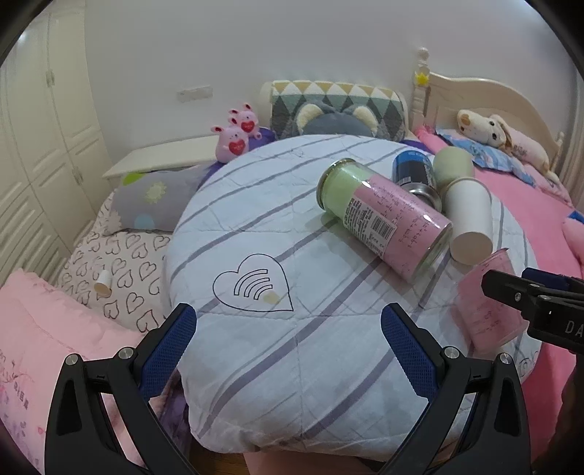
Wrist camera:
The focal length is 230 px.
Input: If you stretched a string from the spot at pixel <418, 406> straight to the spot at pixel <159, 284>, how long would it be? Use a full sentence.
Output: The distance of the spot at pixel <418, 406> from the spot at pixel <159, 284> is about 31.4 in.
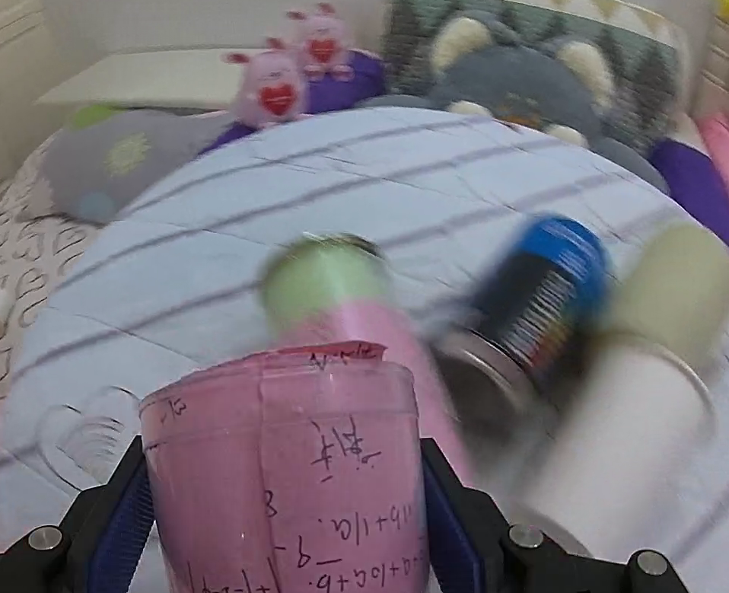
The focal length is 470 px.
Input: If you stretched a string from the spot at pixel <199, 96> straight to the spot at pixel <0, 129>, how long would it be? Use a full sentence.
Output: The distance of the spot at pixel <199, 96> from the spot at pixel <0, 129> is about 40.0 in.
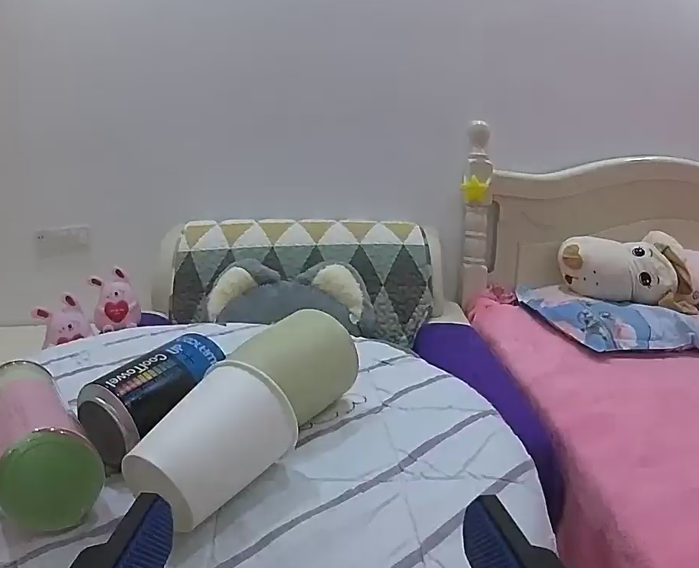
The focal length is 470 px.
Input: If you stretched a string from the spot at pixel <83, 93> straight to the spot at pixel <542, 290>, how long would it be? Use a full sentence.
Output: The distance of the spot at pixel <83, 93> from the spot at pixel <542, 290> is about 58.8 in.
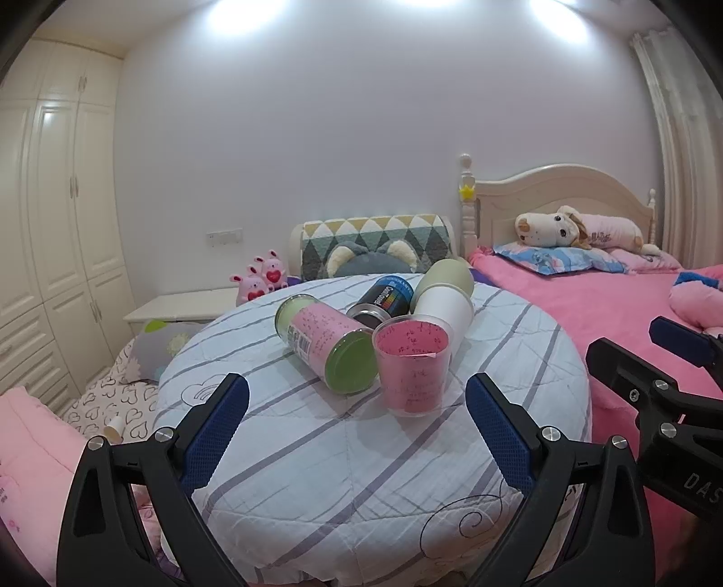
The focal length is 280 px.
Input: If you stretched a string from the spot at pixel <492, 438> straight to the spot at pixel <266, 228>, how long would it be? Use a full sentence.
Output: The distance of the spot at pixel <492, 438> from the spot at pixel <266, 228> is about 57.5 in.
